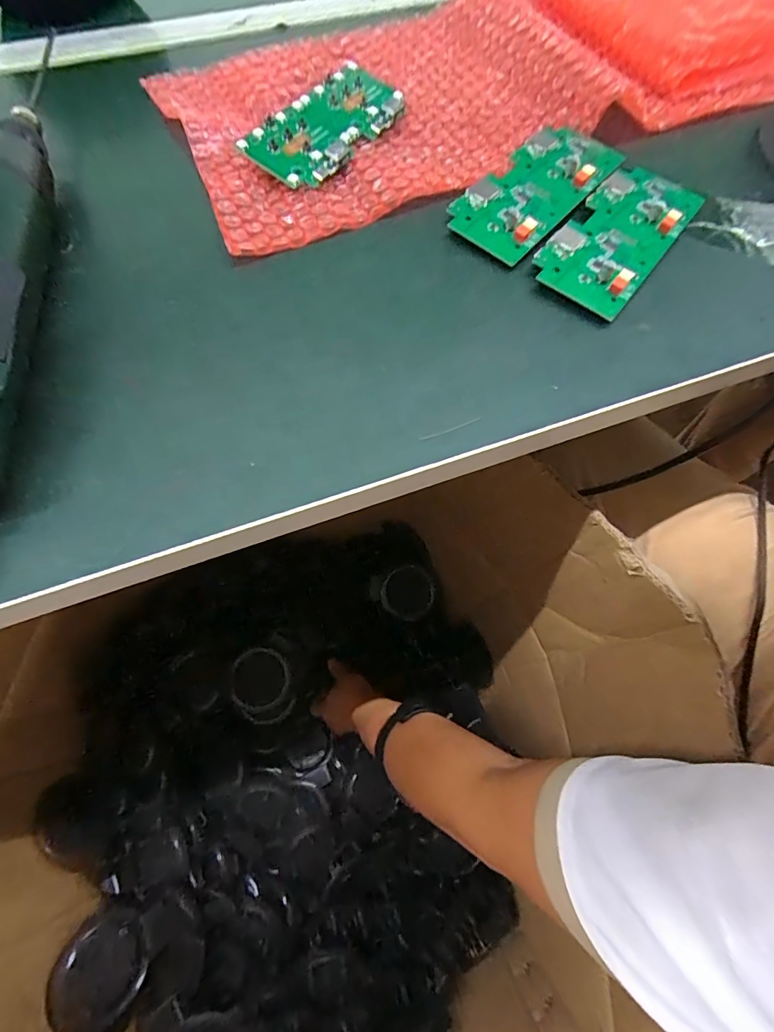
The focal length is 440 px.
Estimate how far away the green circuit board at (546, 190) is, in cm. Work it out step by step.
Edges: (474, 246), (589, 137)
True size ≈ 9.3 cm
Apparent size = √((589 − 474)² + (246 − 137)²) = 158 px
Depth = focal length × true size / apparent size = 440 × 9.3 / 158 = 25.9 cm
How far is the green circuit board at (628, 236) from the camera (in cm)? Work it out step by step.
Edges: (660, 177), (565, 299)
True size ≈ 8.5 cm
Apparent size = √((660 − 565)² + (299 − 177)²) = 155 px
Depth = focal length × true size / apparent size = 440 × 8.5 / 155 = 24.1 cm
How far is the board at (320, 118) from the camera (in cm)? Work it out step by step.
Edges: (267, 173), (383, 81)
True size ≈ 9.2 cm
Apparent size = √((383 − 267)² + (173 − 81)²) = 148 px
Depth = focal length × true size / apparent size = 440 × 9.2 / 148 = 27.4 cm
